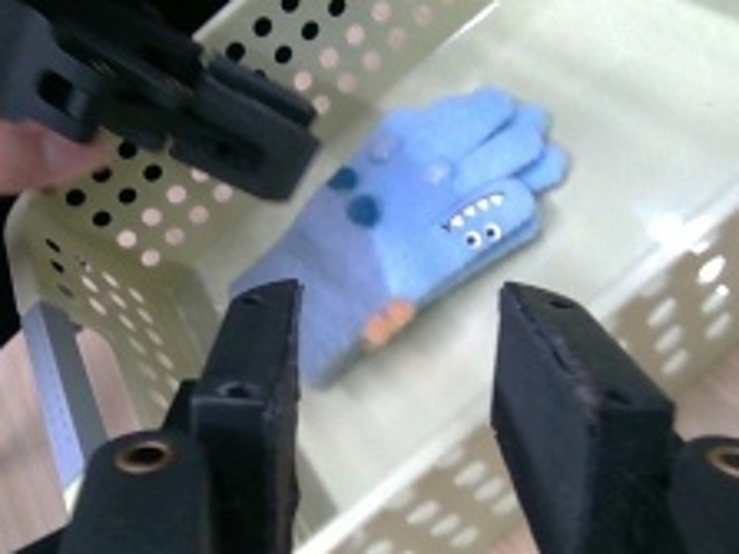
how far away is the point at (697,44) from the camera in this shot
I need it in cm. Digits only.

27.7

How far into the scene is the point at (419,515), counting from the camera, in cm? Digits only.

17.3

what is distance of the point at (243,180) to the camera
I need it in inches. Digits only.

8.5

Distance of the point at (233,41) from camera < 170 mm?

no

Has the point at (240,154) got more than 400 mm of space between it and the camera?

no

